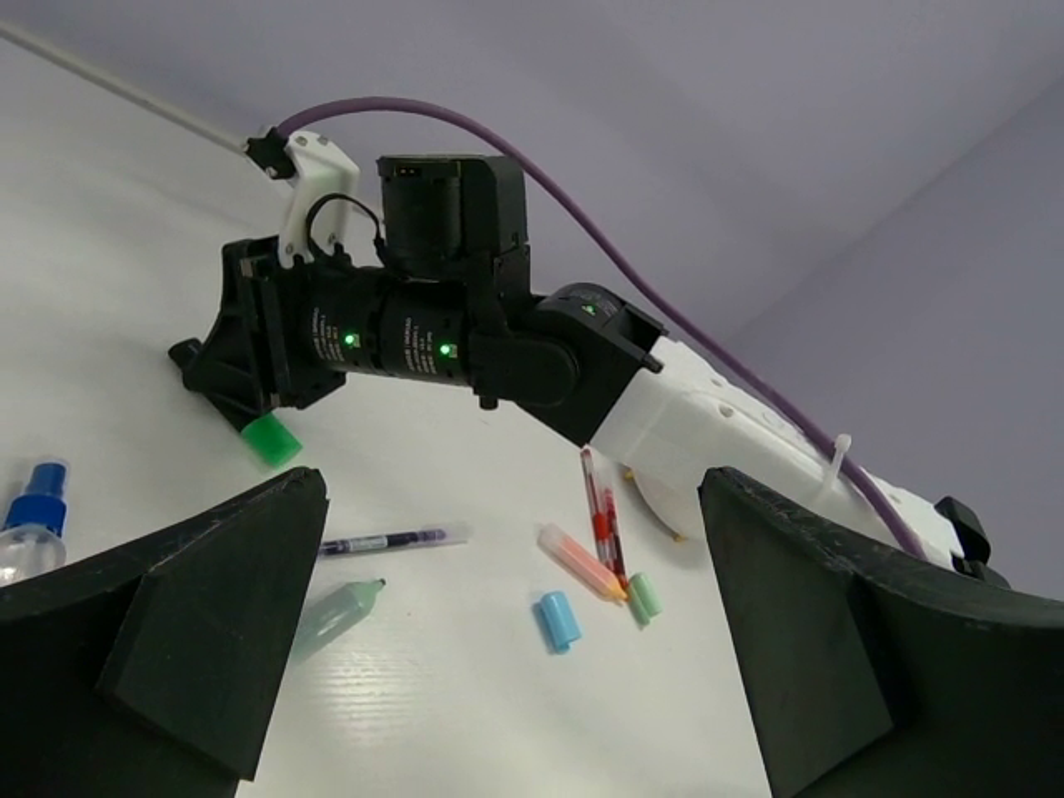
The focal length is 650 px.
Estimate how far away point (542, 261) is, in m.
0.85
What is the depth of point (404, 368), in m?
0.35
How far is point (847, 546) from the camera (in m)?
0.09
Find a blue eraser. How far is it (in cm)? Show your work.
Location: (556, 610)
Endpoints: (547, 593), (569, 647)
Apparent size = sqrt((569 - 547)^2 + (647 - 593)^2) = 58 px
True size ≈ 4.3 cm
Depth = focal length * true size / apparent size = 650 * 4.3 / 58 = 48.2 cm
